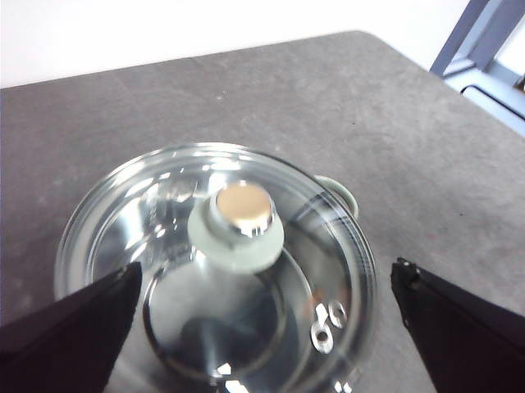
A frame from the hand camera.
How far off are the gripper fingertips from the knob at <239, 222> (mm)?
120 mm.
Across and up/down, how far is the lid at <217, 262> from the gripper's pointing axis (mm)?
Left by 35 mm / down by 61 mm.
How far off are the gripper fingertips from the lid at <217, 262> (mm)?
131 mm.
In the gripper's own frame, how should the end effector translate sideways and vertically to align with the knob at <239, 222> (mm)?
Left by 20 mm / down by 32 mm.
